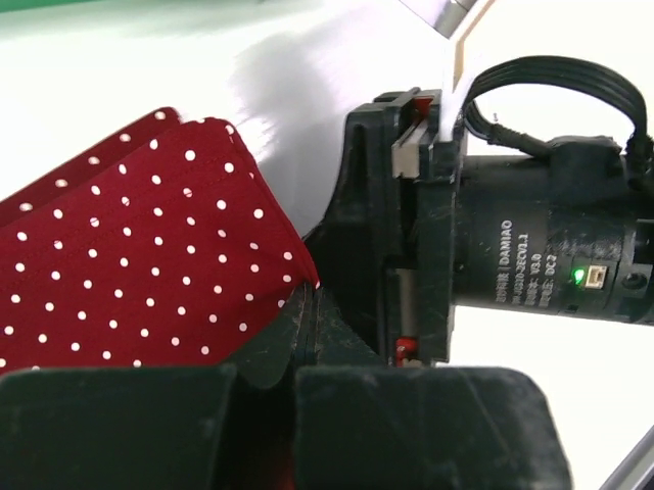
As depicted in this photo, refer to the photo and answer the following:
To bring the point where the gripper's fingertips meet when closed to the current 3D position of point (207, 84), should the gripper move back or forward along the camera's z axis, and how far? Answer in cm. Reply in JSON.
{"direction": "forward", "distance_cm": 4.3}

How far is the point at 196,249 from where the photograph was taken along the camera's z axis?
0.133 metres

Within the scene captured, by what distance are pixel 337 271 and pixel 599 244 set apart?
81mm

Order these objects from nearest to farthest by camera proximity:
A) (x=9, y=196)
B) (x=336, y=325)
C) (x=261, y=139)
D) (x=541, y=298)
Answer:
(x=336, y=325) < (x=541, y=298) < (x=9, y=196) < (x=261, y=139)

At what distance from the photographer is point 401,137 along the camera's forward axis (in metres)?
0.116

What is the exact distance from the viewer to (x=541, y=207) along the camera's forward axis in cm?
11.8

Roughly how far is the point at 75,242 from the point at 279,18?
147 millimetres

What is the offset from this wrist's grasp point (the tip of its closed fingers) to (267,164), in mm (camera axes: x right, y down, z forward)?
(-27, -61, 58)

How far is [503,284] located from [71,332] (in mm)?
148

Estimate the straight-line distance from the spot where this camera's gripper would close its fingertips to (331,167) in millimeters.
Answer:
95

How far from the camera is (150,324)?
14.0cm

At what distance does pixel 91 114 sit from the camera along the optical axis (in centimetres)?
17.5

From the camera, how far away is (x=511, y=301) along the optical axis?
129 millimetres

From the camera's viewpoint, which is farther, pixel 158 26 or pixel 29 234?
pixel 158 26

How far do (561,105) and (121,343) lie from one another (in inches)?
12.29

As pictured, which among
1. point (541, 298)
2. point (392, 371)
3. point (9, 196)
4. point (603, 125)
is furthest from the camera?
point (603, 125)

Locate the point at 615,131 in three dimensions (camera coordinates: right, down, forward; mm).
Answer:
(223, -93, 308)

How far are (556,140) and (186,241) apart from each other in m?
0.125

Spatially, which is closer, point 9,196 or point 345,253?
point 345,253

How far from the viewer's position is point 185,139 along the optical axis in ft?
0.411

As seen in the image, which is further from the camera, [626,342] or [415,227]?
[626,342]

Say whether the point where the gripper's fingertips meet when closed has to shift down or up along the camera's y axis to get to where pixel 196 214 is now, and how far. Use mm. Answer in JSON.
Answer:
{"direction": "up", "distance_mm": 28}

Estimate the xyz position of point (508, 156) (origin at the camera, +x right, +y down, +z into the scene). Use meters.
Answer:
(0.060, -0.032, 0.133)

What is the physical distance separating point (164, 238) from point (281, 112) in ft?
0.344

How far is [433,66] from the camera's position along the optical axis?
240mm

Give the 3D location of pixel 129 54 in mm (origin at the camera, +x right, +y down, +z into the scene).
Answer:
(-90, -88, 178)

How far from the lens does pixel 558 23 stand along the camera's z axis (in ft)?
0.908
